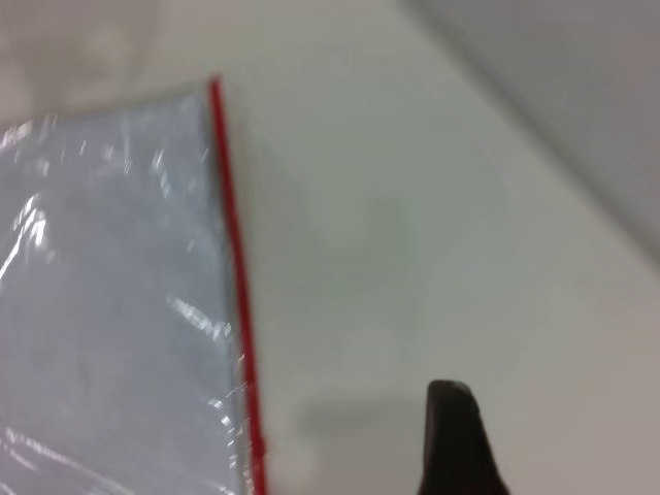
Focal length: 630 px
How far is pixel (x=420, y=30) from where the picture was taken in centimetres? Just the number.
55.9
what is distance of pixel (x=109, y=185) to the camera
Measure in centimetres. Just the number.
49.5
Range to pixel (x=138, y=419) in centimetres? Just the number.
46.0
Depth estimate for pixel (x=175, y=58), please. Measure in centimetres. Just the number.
52.4
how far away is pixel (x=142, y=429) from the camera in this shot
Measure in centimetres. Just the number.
45.8
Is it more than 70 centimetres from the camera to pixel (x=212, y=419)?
Nope
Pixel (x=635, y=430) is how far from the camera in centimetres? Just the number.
49.3
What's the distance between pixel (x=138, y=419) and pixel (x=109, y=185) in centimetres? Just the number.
18.1
